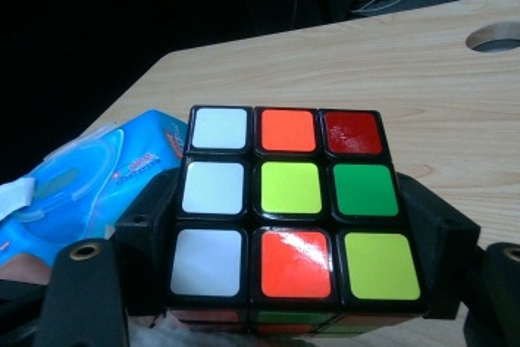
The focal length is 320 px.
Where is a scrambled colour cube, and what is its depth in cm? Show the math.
Pixel: (290, 210)
Edges: (176, 217), (408, 226)
Apparent size = √((408 - 176)² + (226 - 217)²) = 232 px
True size ≈ 5.8 cm
Depth = focal length · true size / apparent size = 320 · 5.8 / 232 = 8.0 cm
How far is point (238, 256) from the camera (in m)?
0.074
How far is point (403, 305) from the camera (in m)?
0.068
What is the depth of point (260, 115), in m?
0.098
